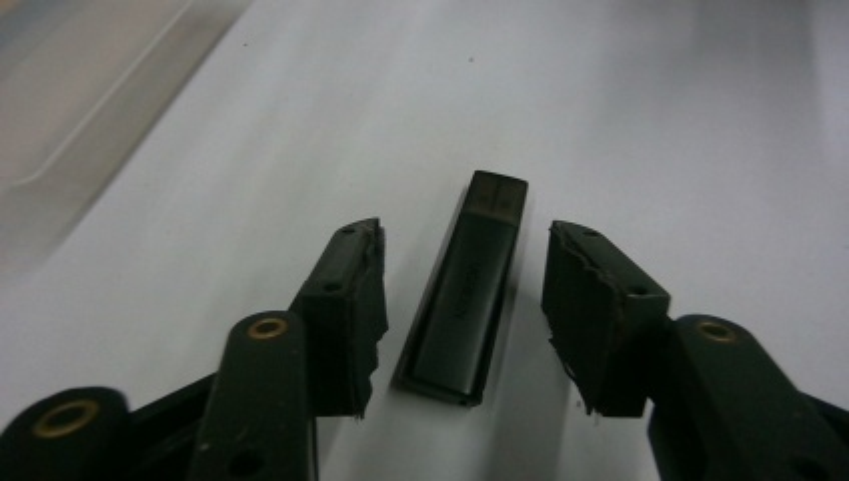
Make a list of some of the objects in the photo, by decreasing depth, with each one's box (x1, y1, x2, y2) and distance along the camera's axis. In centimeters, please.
clear plastic container: [0, 0, 250, 285], 15.5 cm
black usb flash drive: [396, 170, 529, 405], 9.6 cm

